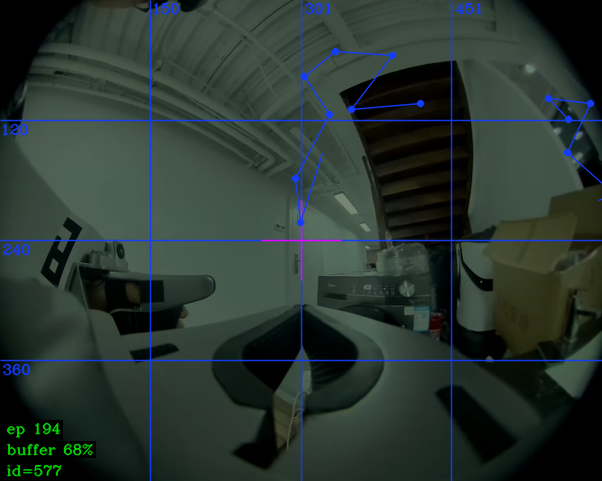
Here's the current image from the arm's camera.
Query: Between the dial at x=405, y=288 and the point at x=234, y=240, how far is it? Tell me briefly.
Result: They're about 4.8ft apart.
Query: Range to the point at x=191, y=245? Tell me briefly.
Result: Roughly 3.4ft.
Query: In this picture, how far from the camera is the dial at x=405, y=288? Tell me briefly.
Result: Around 1.6ft.
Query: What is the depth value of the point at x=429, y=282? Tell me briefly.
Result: Estimated at 1.5ft.
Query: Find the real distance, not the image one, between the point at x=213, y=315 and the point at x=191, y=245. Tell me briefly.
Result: Around 2.2ft, point to point.
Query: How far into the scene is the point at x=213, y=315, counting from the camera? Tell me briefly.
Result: About 3.6ft.
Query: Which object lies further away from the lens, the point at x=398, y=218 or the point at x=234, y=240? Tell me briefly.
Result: It would be the point at x=398, y=218.
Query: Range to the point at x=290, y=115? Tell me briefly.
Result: Somewhere near 4.3ft.
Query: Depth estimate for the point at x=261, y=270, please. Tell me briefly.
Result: The point at x=261, y=270 sits about 5.4ft away.
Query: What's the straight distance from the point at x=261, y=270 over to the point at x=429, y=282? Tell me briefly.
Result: roughly 5.1ft
